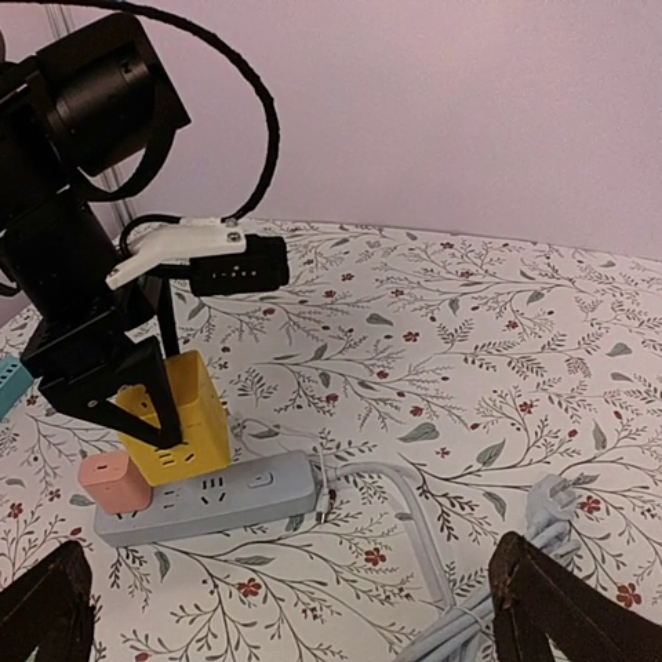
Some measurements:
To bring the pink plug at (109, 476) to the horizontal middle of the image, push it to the right.
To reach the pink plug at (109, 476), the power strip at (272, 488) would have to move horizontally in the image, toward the left.
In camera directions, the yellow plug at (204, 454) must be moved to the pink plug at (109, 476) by 7.3 centimetres to the left, 2.5 centimetres down and 2.0 centimetres forward.
